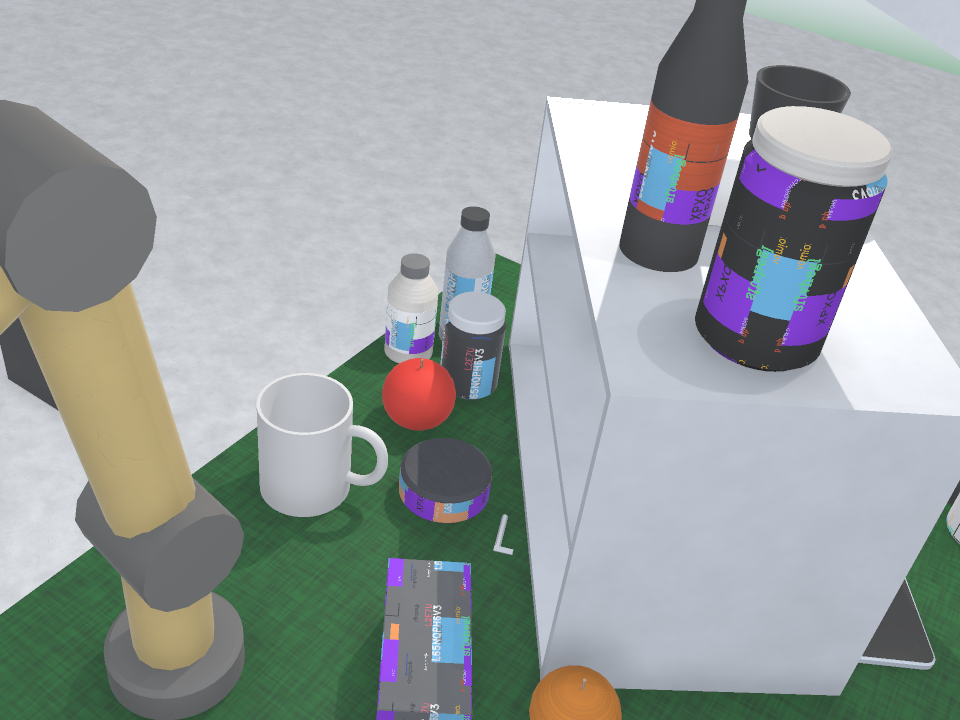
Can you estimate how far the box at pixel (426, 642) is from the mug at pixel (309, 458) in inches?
8.3 inches
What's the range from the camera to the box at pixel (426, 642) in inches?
28.4 inches
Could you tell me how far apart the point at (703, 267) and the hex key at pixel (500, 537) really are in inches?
12.4 inches
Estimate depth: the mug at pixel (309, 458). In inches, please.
33.7 inches
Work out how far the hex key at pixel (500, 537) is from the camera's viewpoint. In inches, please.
35.4 inches
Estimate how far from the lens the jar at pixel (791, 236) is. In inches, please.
22.7 inches
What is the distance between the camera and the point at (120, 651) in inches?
28.8 inches
